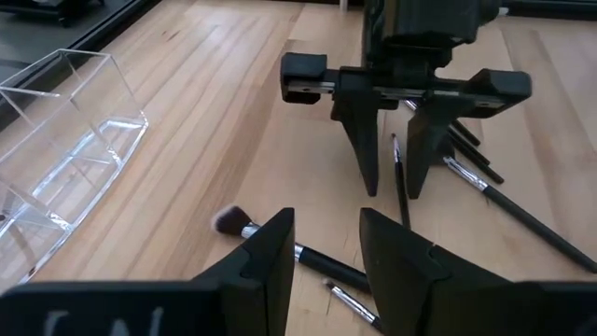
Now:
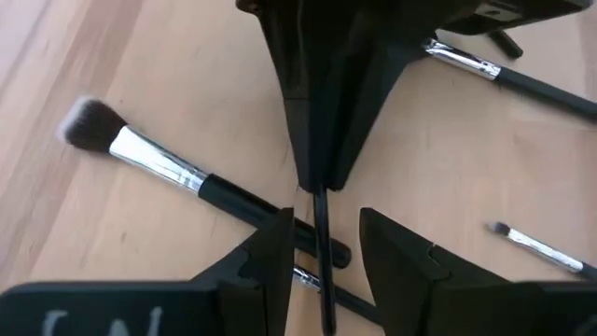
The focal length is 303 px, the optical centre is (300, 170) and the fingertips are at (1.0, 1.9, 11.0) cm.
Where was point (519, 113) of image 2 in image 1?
[503, 218]
